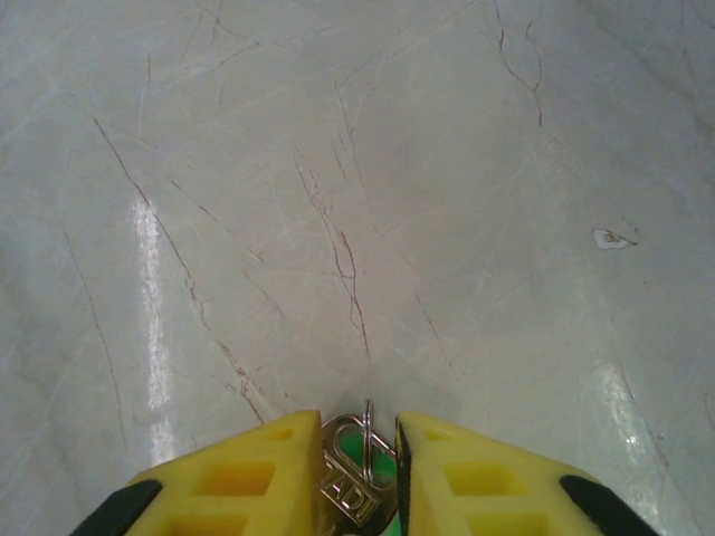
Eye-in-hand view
Camera distance of the spot at pixel (590, 431)? No need to be exact. Approximately 105 mm
How far is the spot at pixel (606, 317) from where the picture was taken? No need to be exact. Approximately 112 mm
Which one's further back, the spot at pixel (268, 72) or the spot at pixel (174, 467)? The spot at pixel (268, 72)
So how far is the spot at pixel (174, 467) from the spot at pixel (671, 50)? No need to be exact. Approximately 171 mm
Which object, the spot at pixel (671, 50) or the spot at pixel (622, 324), has more distance to the camera? The spot at pixel (671, 50)
How far back from the lens is the spot at pixel (573, 243)? No need to be exact. Approximately 116 mm
